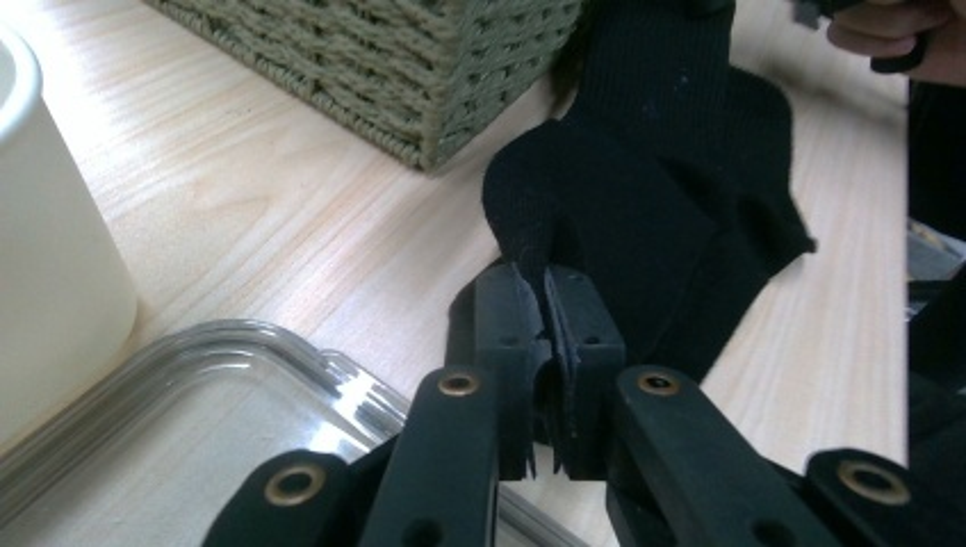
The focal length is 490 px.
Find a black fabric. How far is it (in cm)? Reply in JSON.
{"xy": [634, 194], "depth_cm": 19.5}
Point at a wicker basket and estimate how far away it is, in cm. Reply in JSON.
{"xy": [411, 67], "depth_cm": 16.4}
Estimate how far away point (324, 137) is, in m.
0.20
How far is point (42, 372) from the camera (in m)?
0.11
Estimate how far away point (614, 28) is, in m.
0.25
